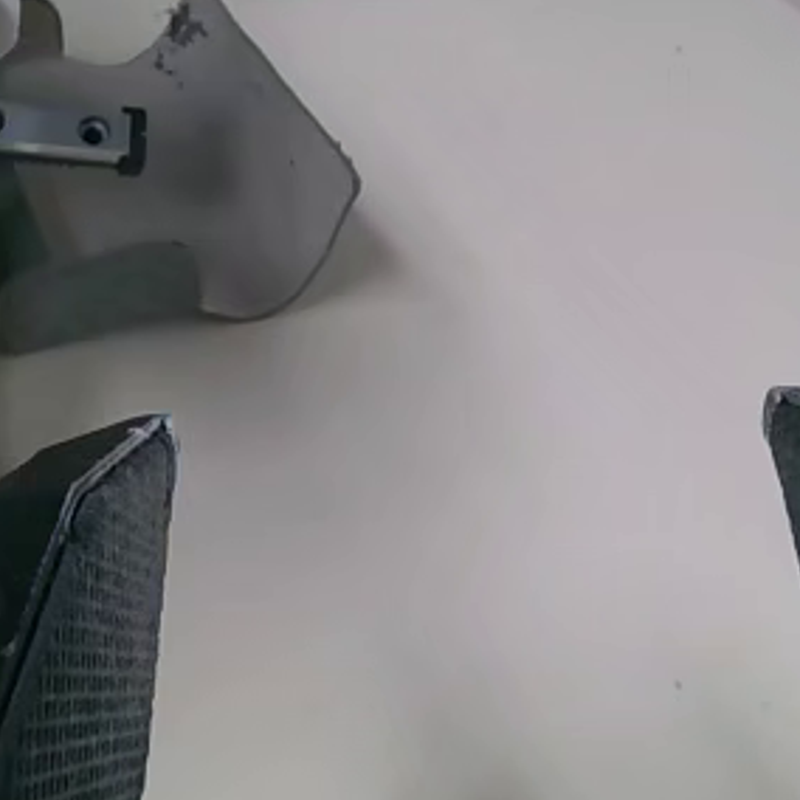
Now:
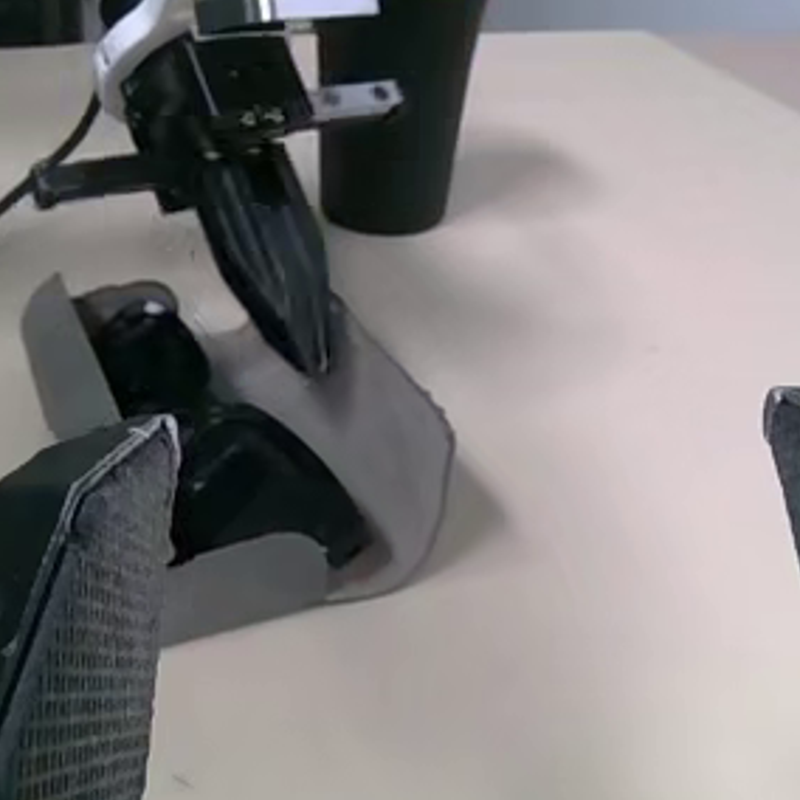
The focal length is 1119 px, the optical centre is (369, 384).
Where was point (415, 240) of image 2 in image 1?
out of view
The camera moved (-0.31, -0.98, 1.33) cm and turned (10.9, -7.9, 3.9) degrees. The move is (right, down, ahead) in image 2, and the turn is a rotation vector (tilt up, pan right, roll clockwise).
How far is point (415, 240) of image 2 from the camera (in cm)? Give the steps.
In image 1: out of view, so can't triangulate
Estimated depth: about 50.1 cm
